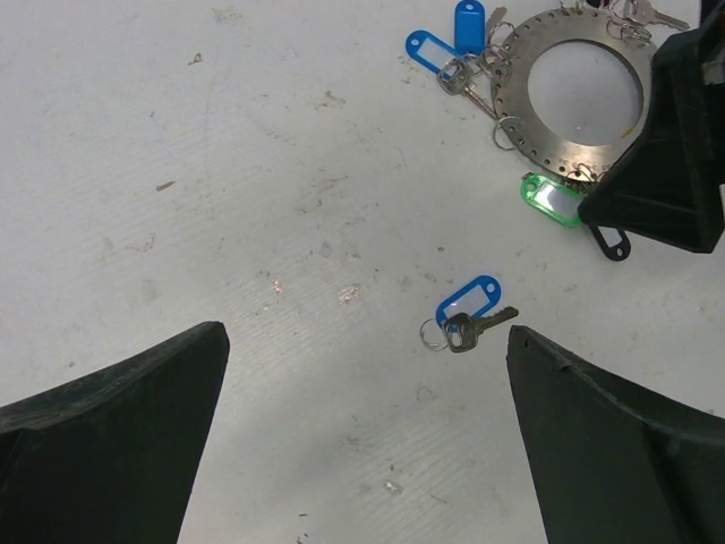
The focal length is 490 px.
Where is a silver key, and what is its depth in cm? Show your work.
Pixel: (463, 328)
Edge pixels: (447, 337), (517, 313)
Span in the image = sqrt((517 - 447)**2 + (337 - 313)**2) = 74 px
Real span ~ 5.0 cm
Distance from the camera = focal length * real span / span in the image = 490 * 5.0 / 74 = 33.1 cm
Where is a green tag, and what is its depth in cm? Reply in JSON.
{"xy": [549, 197], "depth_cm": 33.6}
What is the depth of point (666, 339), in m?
0.331
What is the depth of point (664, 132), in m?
0.217
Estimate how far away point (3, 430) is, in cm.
6.7
